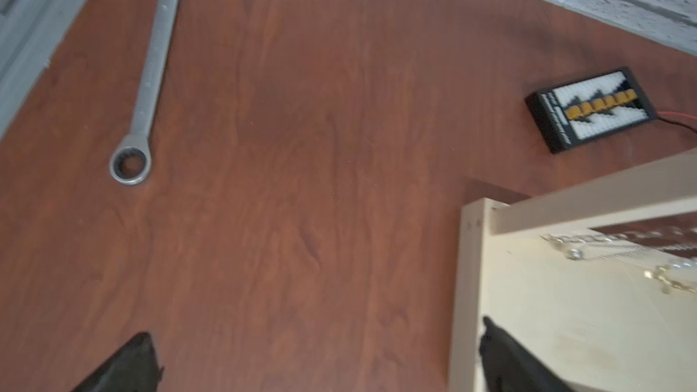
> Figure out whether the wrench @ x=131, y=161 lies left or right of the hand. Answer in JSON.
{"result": "left"}
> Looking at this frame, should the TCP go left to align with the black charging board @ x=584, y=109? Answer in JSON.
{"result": false}
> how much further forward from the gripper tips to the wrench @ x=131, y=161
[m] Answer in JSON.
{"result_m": 0.200}
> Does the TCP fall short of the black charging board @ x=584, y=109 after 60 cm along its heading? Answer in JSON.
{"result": false}
